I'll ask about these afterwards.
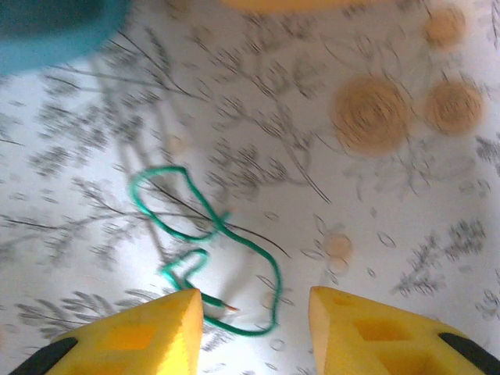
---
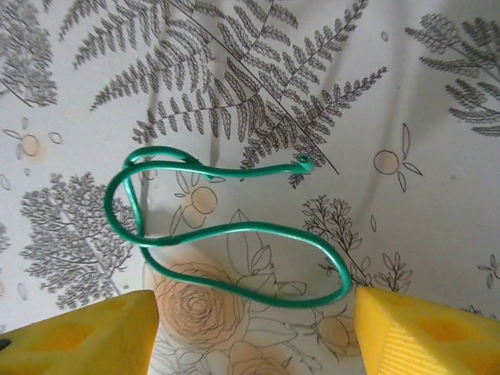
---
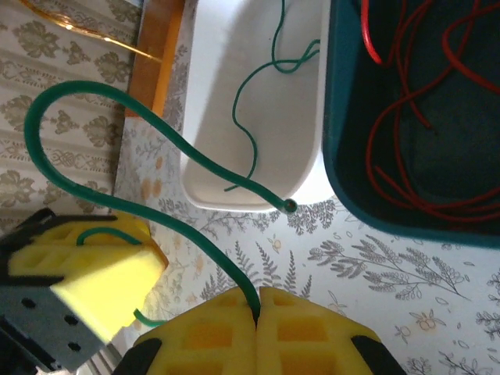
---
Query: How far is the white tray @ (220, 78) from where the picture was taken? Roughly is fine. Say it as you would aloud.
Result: three hundred eighteen millimetres
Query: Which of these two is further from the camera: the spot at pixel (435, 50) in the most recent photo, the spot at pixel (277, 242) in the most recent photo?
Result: the spot at pixel (277, 242) in the most recent photo
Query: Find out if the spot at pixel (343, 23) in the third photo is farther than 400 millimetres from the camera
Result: no
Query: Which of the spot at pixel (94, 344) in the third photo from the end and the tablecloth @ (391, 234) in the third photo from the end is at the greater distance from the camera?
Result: the tablecloth @ (391, 234) in the third photo from the end
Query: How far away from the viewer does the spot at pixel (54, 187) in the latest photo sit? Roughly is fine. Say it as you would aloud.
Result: six hundred millimetres
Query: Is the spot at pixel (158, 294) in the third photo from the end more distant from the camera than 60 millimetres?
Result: yes
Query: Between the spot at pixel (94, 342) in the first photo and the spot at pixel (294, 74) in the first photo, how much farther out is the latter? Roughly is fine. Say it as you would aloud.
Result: eighty-three millimetres
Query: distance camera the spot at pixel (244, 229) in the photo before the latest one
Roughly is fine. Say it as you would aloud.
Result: one hundred fourteen millimetres
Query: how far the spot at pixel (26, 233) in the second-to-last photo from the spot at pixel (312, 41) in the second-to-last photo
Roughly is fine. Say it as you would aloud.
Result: one hundred forty-four millimetres
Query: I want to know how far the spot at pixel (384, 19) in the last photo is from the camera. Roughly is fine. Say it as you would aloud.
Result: two hundred seventeen millimetres
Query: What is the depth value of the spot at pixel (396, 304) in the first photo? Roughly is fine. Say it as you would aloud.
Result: one hundred fifty millimetres
